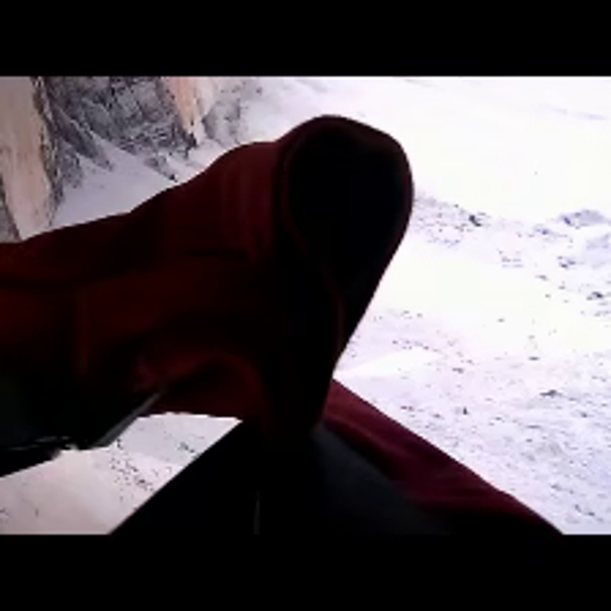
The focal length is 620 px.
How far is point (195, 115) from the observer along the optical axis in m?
0.440

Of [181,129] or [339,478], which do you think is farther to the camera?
[181,129]

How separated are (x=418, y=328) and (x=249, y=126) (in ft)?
0.597

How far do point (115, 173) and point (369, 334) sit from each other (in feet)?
0.724

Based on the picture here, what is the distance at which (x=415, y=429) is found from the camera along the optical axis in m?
0.430

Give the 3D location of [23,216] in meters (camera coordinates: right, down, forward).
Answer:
(-0.196, -0.099, 0.506)

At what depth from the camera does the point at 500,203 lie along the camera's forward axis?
0.383 m

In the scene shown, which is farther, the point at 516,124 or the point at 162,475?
the point at 162,475

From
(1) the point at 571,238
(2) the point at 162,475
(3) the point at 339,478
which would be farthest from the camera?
(2) the point at 162,475

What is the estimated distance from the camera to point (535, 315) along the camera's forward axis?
1.267 feet

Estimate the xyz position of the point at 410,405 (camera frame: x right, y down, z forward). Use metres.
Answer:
(0.100, 0.045, 0.430)

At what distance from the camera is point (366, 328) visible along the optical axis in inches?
16.97

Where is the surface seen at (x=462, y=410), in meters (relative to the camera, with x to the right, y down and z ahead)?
(0.131, 0.047, 0.417)

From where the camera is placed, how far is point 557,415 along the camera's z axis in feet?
1.291

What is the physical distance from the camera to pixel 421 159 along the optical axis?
0.395 m

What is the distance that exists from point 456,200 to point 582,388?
0.456 feet

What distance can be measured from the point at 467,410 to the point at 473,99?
196 millimetres

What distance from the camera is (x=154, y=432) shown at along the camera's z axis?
520mm

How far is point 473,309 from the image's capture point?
0.401 metres

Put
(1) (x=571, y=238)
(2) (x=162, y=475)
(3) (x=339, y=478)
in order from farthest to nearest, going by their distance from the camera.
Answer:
(2) (x=162, y=475)
(1) (x=571, y=238)
(3) (x=339, y=478)

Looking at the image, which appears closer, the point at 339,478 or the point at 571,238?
the point at 339,478

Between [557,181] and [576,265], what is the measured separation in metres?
0.051

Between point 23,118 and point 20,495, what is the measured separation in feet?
1.125
